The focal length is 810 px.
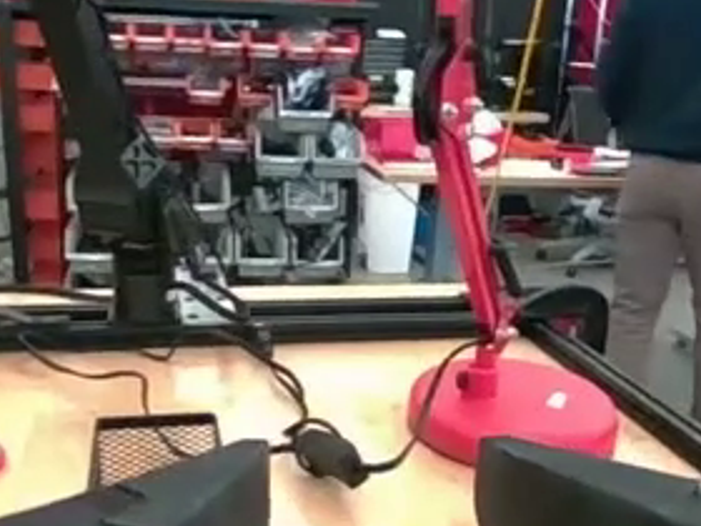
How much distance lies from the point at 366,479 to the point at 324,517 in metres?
0.034

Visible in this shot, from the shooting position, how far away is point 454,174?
1.466 feet

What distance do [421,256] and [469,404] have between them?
2366mm

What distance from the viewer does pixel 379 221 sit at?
2.757 meters

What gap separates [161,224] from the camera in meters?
0.702

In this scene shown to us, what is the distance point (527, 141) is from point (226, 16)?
3.848ft

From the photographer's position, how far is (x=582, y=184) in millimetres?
2485

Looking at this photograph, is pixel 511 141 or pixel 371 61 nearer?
pixel 371 61

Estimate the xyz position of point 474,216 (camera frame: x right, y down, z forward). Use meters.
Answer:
(0.072, -0.027, 0.491)

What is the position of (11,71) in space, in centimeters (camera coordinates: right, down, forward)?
(-101.4, -56.9, 238.8)

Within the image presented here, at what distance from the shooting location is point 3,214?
2555 millimetres

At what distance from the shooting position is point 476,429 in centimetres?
53.4

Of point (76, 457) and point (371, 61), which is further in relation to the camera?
point (371, 61)

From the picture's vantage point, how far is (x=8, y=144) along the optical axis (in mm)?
2426

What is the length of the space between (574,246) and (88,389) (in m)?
3.798

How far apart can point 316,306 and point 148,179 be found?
0.212m

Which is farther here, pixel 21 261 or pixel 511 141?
pixel 511 141

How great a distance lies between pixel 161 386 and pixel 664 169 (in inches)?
67.82

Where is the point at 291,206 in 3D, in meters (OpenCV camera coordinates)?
(-0.171, -0.155, 2.297)

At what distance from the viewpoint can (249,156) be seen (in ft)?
7.434

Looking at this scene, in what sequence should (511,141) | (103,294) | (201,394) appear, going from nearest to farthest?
1. (201,394)
2. (103,294)
3. (511,141)

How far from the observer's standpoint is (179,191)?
2.345ft

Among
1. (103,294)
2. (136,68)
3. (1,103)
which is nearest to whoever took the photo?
(103,294)
